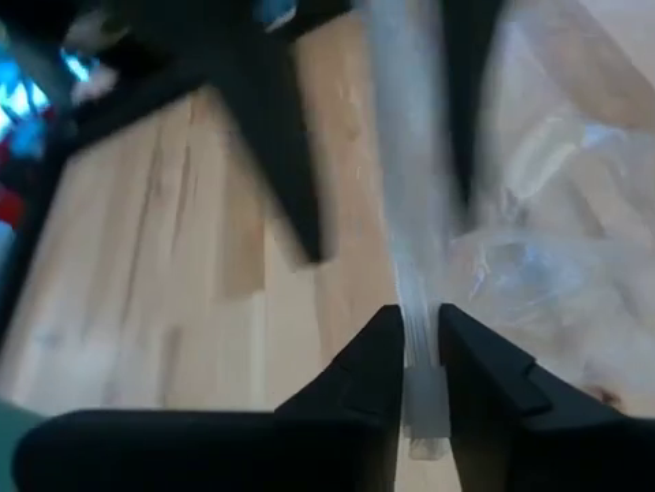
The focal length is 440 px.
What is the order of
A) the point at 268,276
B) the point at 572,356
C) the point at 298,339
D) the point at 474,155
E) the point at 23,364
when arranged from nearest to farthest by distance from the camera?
the point at 474,155, the point at 572,356, the point at 298,339, the point at 268,276, the point at 23,364

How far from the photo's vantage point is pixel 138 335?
34.1cm

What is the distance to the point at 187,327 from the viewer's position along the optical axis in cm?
32.0

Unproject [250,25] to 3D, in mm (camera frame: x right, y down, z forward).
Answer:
(-20, -57, 115)

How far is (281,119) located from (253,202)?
241mm

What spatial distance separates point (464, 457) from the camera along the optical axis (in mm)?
77

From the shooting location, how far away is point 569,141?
0.245m

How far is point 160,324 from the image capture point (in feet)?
1.101

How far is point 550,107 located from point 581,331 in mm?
143

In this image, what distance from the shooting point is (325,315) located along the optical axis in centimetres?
26.9

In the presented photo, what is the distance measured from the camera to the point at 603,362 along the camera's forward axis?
0.186m

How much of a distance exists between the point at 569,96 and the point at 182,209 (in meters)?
0.310

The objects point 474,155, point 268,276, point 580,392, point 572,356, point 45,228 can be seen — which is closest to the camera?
point 580,392

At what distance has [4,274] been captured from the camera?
1.513 ft

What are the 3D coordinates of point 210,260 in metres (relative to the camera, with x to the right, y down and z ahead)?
(-0.087, 0.011, 0.342)

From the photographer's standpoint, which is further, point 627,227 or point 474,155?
point 627,227

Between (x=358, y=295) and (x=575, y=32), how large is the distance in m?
0.227

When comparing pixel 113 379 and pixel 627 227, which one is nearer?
pixel 627 227

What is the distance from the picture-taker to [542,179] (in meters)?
0.242

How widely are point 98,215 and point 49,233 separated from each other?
0.074 metres

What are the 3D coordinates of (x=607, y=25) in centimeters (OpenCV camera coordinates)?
(18.2, -14.3, 27.1)

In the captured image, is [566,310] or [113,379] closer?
[566,310]

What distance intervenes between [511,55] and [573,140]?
3.55 inches
